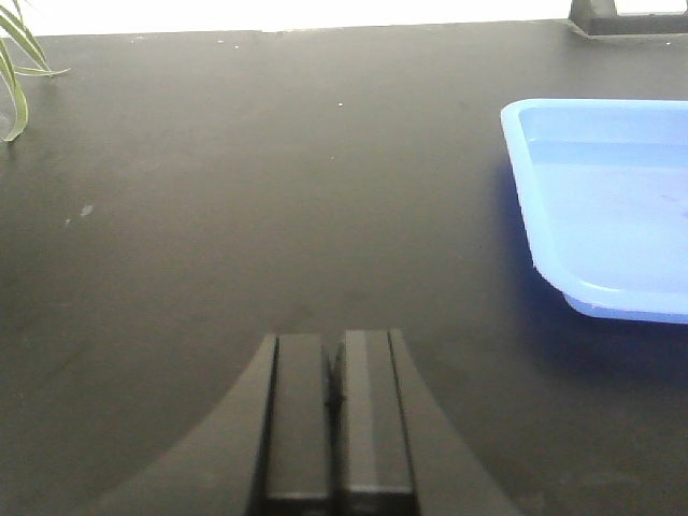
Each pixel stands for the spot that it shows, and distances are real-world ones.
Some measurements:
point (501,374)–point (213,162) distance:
12.1 inches
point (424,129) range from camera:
19.7 inches
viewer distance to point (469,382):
10.5 inches
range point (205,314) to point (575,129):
13.3 inches
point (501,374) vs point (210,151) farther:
point (210,151)
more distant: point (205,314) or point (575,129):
point (575,129)
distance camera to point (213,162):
18.4 inches
